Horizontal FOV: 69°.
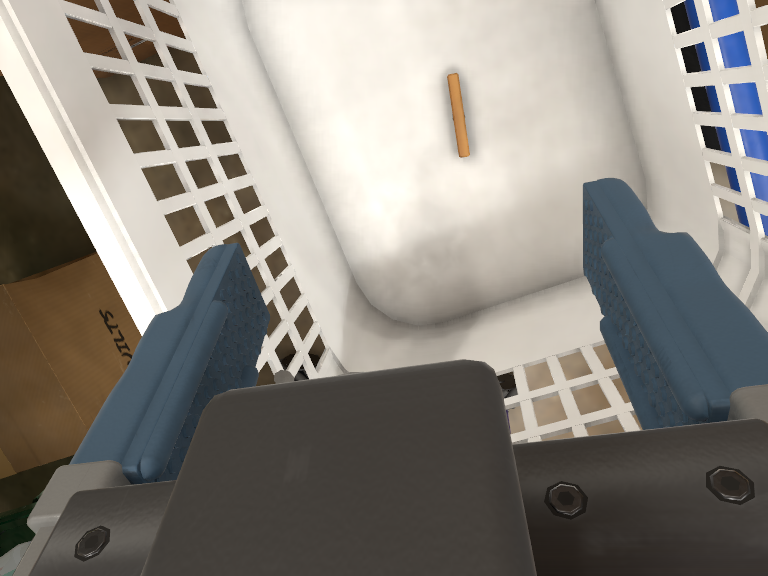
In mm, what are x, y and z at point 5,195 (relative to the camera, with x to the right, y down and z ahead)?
(-869, -212, 1282)

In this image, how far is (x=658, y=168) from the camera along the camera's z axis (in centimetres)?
46.6

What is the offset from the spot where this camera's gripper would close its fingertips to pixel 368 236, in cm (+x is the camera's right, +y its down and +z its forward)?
(-2.3, -4.2, 39.2)

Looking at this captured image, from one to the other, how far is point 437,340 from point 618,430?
88.4cm

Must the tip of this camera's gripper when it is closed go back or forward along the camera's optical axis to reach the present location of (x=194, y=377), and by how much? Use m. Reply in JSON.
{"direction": "back", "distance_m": 0.042}

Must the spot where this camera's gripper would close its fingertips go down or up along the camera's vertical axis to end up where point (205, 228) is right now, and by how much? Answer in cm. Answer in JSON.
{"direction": "up", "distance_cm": 3.0}

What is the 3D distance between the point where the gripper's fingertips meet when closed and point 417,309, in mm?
409

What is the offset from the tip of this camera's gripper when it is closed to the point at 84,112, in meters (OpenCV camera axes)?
(-0.169, -0.085, 0.143)

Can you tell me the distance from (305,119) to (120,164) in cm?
24.1

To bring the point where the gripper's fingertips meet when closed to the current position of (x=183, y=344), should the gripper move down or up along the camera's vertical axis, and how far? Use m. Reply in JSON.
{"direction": "down", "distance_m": 0.022}

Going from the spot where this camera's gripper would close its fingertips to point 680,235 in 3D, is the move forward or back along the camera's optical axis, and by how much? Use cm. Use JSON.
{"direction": "back", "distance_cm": 4.2}

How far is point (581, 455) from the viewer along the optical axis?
0.069 meters

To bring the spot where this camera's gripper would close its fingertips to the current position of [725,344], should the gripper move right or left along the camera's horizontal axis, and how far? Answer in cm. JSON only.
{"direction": "right", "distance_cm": 4.7}

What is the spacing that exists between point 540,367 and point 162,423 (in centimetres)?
119.1

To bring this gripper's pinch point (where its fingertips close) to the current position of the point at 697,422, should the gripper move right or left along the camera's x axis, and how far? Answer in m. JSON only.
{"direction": "right", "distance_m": 0.042}

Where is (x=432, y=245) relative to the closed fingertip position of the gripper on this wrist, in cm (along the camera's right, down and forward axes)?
(3.9, -3.2, 38.6)

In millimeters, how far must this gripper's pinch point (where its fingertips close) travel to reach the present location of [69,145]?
227

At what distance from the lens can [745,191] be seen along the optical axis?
0.357 meters

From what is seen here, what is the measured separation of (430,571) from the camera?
0.130 ft

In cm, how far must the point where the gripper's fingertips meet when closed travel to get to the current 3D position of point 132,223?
21.3
